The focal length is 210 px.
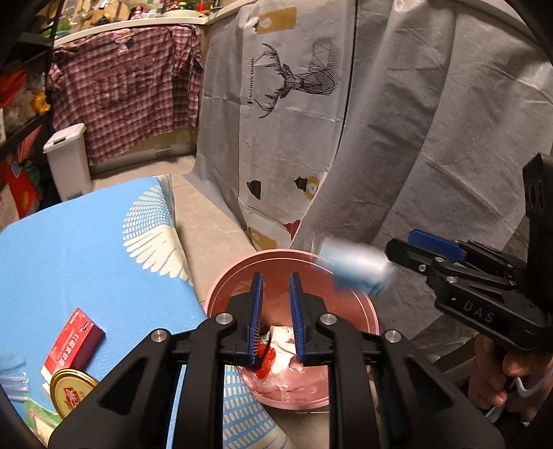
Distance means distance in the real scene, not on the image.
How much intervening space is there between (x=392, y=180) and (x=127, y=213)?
0.434m

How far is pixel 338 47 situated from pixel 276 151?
274 millimetres

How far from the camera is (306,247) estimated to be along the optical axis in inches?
15.68

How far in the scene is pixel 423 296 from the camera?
0.896ft

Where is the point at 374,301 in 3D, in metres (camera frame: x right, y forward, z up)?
(0.193, 0.369, -0.150)

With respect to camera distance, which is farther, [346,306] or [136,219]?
[346,306]

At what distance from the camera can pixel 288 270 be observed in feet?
1.198

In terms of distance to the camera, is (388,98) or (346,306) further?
(346,306)

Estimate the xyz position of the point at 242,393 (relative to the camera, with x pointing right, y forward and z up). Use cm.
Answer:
(-3.2, 14.8, -15.5)

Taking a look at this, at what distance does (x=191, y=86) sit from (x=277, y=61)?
2.391 ft

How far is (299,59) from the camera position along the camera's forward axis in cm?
32.3

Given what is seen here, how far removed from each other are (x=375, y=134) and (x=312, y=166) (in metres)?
0.182

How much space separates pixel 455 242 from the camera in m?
0.136

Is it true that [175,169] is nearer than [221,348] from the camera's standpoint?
No

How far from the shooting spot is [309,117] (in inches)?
14.94

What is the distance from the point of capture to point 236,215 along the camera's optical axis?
0.794 meters

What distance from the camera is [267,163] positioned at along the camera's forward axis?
51.0cm
